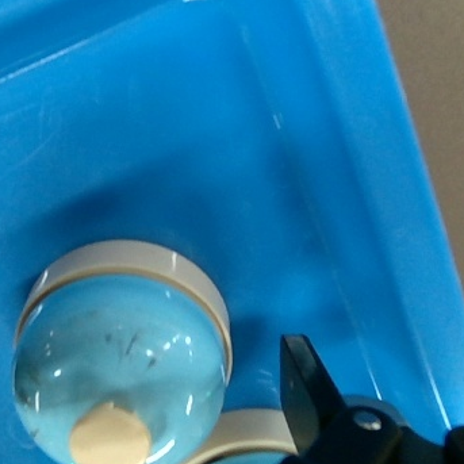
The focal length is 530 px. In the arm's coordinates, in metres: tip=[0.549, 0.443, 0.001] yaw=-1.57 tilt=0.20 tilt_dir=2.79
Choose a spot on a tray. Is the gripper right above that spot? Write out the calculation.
Tray: at (307, 100)
Where the gripper would land: (126, 346)
Error right in the picture ~ 0.047 m
Error up in the picture ~ 0.081 m
Picture right, in the arm's axes = (cos(yaw), sin(yaw)) = (cos(-1.57), sin(-1.57)) = (0.001, -1.000)
Picture up, in the arm's axes = (-sin(yaw), cos(yaw)) = (1.000, 0.001)
Move = error right * picture right + error up * picture up = 0.047 * (0.001, -1.000) + 0.081 * (1.000, 0.001) = (0.081, -0.047) m
Target = tip + move = (0.549, 0.443) + (0.081, -0.047) = (0.630, 0.396) m
Distance to move = sqrt(0.081**2 + (-0.047)**2) = 0.094 m
Lined up (within 0.02 m)? 0.094 >= 0.02, so no
